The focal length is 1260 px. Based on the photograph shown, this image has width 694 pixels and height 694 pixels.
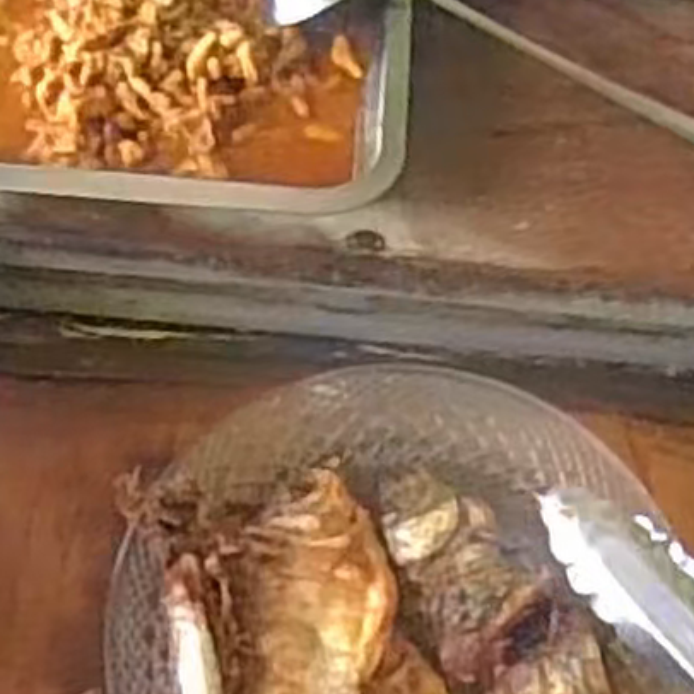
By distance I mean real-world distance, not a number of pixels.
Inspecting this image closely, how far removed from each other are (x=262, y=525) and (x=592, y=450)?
0.467ft

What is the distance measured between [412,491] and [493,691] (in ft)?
0.272

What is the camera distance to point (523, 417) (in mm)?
543

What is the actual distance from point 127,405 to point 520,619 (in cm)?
20.2

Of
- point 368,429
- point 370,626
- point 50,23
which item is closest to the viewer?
point 370,626

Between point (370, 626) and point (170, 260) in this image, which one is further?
point (170, 260)

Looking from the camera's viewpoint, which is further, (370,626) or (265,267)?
(265,267)

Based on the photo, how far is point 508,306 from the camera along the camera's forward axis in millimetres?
568

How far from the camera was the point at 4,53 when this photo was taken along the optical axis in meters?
0.599

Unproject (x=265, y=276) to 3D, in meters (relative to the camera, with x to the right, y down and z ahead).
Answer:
(-0.036, -0.032, 0.561)

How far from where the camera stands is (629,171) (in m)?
0.590

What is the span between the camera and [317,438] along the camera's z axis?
0.540m

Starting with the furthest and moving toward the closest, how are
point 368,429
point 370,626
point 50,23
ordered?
1. point 50,23
2. point 368,429
3. point 370,626

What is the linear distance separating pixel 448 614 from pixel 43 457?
0.638ft

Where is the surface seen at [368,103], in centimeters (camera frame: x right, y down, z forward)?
(1.0, -11.2, 57.3)

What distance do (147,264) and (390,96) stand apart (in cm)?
13.3

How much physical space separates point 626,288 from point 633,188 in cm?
5.7

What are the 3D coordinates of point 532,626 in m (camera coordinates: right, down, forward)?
(0.069, 0.104, 0.480)

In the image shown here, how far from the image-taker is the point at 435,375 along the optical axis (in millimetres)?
556

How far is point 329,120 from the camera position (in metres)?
0.579

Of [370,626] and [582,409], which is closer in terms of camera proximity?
[370,626]

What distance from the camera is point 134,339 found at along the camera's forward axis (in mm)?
575

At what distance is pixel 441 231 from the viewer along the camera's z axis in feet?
1.872
